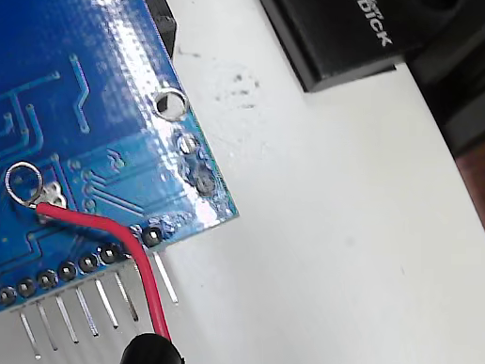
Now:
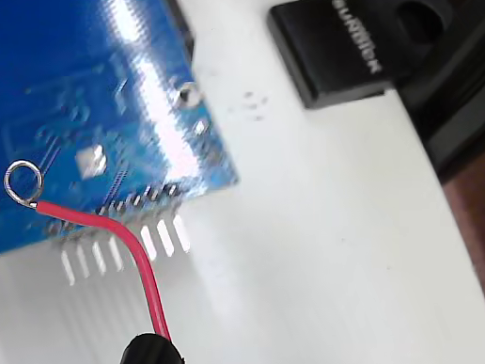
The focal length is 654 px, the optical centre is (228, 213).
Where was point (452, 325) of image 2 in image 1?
[478, 332]
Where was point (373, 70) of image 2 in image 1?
[384, 42]
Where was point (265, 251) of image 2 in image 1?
[266, 264]
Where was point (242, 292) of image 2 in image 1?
[243, 314]
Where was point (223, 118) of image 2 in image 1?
[209, 108]
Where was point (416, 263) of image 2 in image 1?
[438, 265]
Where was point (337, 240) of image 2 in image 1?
[349, 245]
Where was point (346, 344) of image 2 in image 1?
out of view
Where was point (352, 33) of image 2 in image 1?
out of view
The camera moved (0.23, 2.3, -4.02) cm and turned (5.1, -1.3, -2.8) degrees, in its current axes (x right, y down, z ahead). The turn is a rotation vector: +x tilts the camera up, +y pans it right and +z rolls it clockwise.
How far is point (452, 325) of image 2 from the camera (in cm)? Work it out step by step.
Match in image 1: (478, 332)
Lens distortion: too large to triangulate
Depth by eye ≈ 26.7 cm
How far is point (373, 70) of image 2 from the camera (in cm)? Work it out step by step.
Match in image 1: (384, 42)
Lens distortion: too large to triangulate
Depth by eye ≈ 27.6 cm
